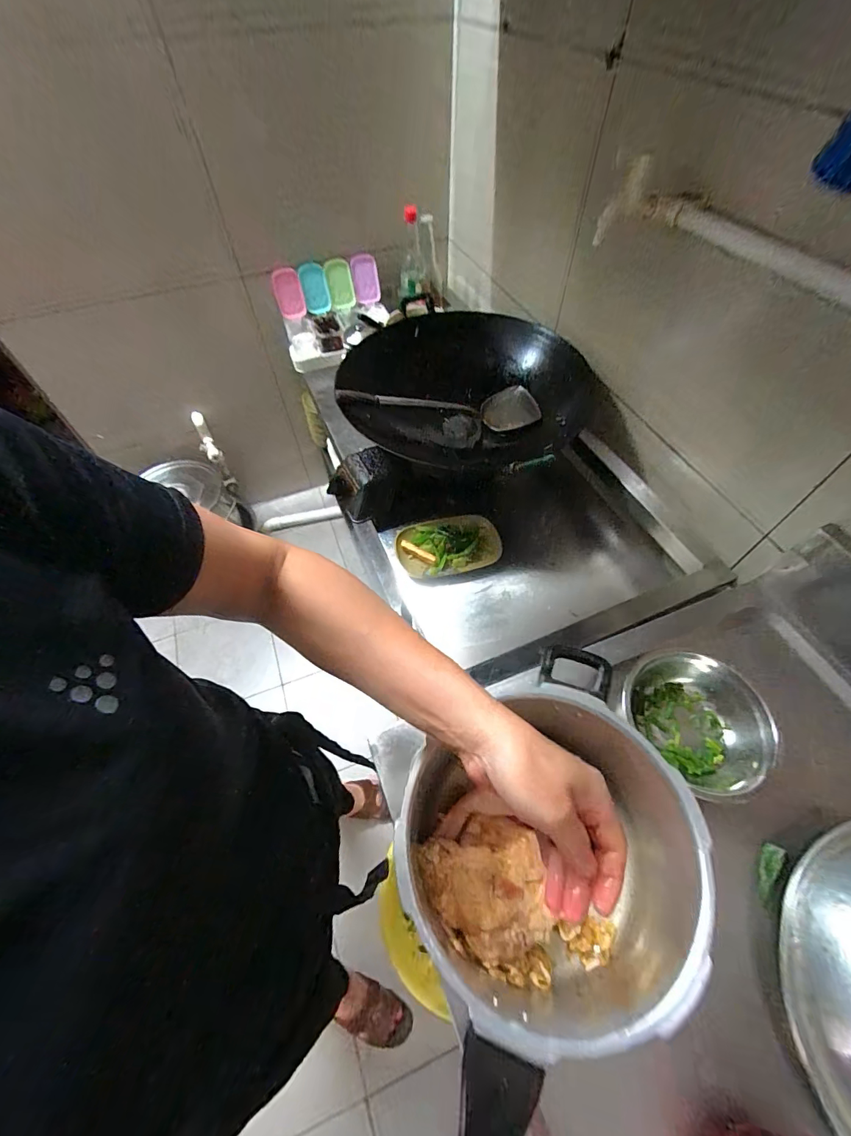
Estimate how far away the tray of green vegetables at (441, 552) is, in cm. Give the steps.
Edge pixels: (396, 554), (501, 539)
Physical span ~ 20.4 cm
Span in the image = sqrt((501 - 396)**2 + (554 - 539)**2) = 106 px
Focal length ~ 430 px
Distance from the camera = focal length * physical span / span in the image = 430 * 20.4 / 106 = 82.8 cm
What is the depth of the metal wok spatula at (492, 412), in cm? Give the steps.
Edge pixels: (337, 399), (532, 396)
Physical span ~ 37.4 cm
Span in the image = sqrt((532 - 337)**2 + (399 - 396)**2) = 195 px
Distance from the camera = focal length * physical span / span in the image = 430 * 37.4 / 195 = 82.5 cm
